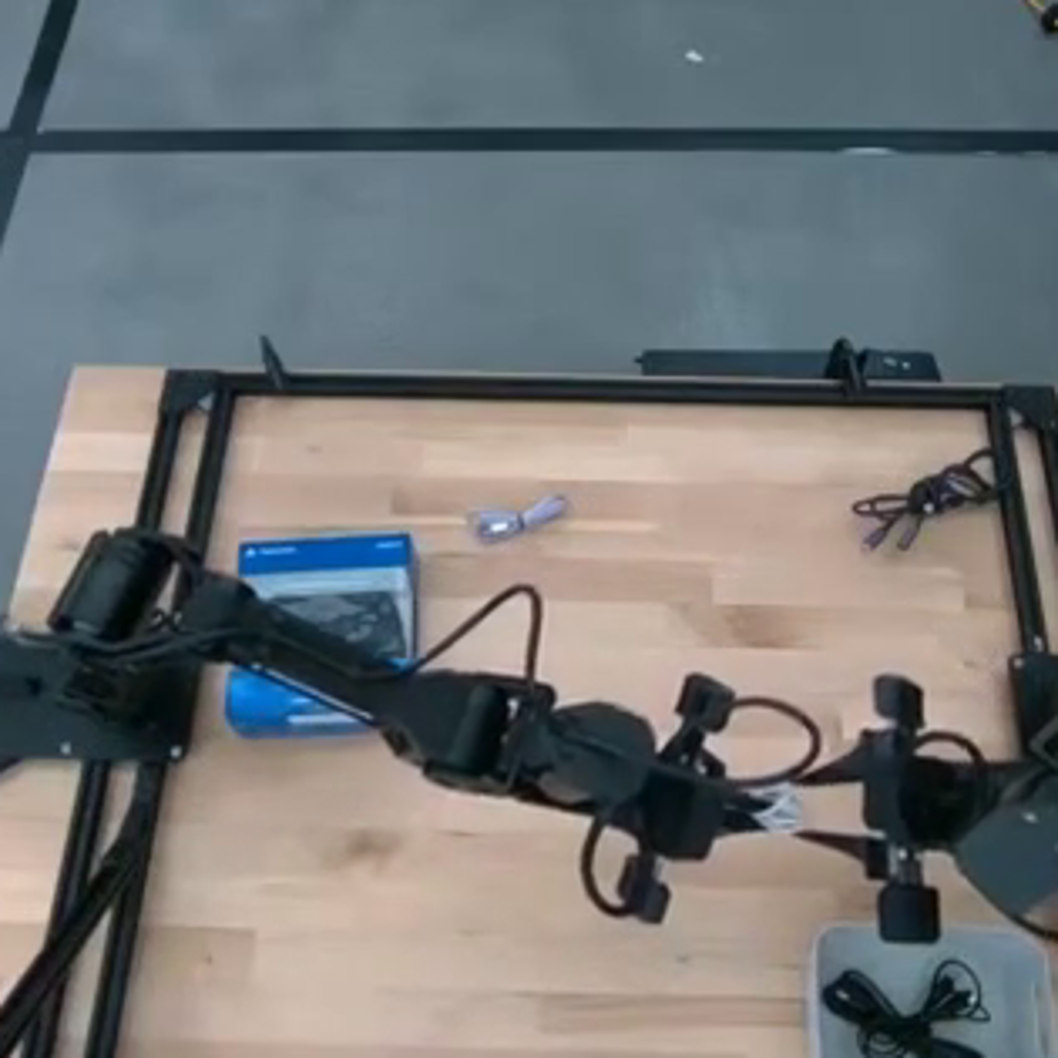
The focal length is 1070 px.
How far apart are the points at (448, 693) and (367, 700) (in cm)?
5.5
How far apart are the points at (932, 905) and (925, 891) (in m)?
0.015
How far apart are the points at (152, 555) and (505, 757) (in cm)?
27.2
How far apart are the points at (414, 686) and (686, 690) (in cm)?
20.1
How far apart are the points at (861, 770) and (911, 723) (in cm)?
7.3
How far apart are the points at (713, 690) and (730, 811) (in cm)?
11.4
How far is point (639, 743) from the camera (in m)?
0.682
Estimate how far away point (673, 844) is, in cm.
70.6
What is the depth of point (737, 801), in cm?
79.0
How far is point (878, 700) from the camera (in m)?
0.763
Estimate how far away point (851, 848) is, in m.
0.758
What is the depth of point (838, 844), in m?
0.767
